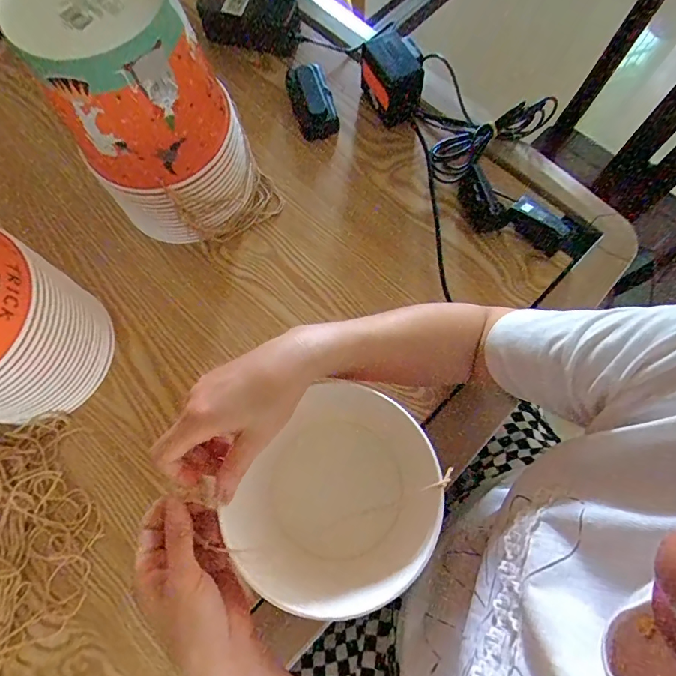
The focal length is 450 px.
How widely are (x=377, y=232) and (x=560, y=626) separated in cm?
41.6

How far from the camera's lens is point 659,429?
0.843 feet

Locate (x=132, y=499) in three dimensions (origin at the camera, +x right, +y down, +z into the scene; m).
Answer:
(-0.207, 0.163, 0.450)

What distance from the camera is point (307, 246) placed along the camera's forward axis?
1.769 ft

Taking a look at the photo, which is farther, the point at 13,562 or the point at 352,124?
the point at 352,124

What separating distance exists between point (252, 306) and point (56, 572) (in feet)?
1.065

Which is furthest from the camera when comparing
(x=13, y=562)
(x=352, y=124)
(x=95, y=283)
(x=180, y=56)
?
(x=352, y=124)

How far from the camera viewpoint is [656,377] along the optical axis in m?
0.269

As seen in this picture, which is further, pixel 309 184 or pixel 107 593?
pixel 309 184

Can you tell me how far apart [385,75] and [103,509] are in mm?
580

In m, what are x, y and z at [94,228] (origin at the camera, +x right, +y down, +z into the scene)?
(-0.300, -0.134, 0.549)

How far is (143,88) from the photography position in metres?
0.356

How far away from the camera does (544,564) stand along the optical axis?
11.92 inches

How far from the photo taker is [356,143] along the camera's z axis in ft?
1.920

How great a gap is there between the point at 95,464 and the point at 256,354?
270 millimetres

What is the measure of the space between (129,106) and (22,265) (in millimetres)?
161

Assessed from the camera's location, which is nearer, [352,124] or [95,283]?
[95,283]

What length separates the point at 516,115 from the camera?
0.555 meters

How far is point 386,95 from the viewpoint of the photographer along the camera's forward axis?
55.5cm

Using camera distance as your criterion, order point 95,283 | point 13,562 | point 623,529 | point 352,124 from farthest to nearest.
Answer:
point 352,124 > point 95,283 > point 13,562 > point 623,529

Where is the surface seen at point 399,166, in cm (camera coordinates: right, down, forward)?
(7.9, -21.9, 56.9)

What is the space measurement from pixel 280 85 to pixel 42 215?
1.162 ft

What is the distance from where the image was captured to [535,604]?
0.947 feet
